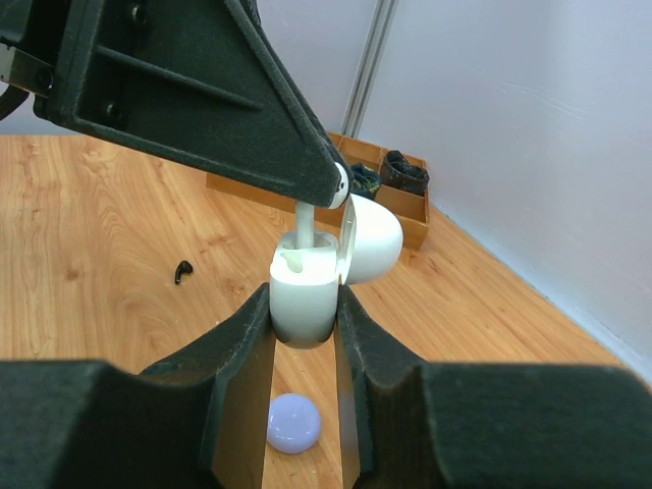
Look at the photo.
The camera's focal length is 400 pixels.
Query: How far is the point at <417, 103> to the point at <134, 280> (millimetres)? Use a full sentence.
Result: The distance separating the point at <417, 103> and the point at <134, 280> is roughly 625 mm.
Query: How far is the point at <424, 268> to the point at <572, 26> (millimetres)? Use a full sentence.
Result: The distance separating the point at <424, 268> and the point at <572, 26> is roughly 391 mm.
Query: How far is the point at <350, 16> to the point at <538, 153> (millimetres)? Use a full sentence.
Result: The distance separating the point at <350, 16> and the point at <538, 153> is roughly 466 mm.
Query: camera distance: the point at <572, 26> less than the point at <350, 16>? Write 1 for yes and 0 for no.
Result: 1
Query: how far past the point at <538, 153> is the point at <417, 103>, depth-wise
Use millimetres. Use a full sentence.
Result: The distance from the camera to the point at <417, 103> exceeds that to the point at <538, 153> by 189 mm.
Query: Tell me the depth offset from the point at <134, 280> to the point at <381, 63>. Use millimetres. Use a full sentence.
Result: From the viewpoint, the point at <381, 63> is farther than the point at <134, 280> by approximately 430 mm.
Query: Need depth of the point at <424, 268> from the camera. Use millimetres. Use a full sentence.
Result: The z-distance from the camera to the point at <424, 268> is 583 mm.
